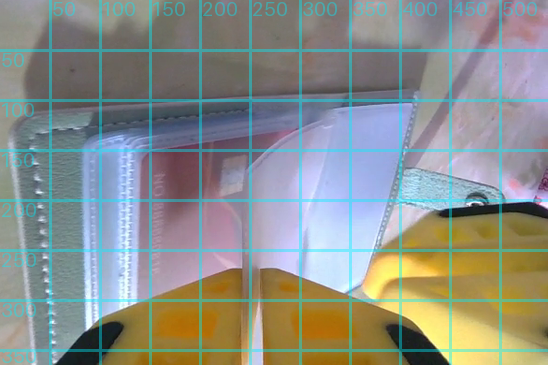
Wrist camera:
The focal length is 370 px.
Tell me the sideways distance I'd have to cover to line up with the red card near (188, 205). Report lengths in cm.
Left 1.6 centimeters.
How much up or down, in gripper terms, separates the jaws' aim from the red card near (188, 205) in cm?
Up 1.5 centimeters.
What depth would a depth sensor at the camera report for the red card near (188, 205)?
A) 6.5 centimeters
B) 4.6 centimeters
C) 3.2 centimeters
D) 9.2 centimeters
D) 9.2 centimeters
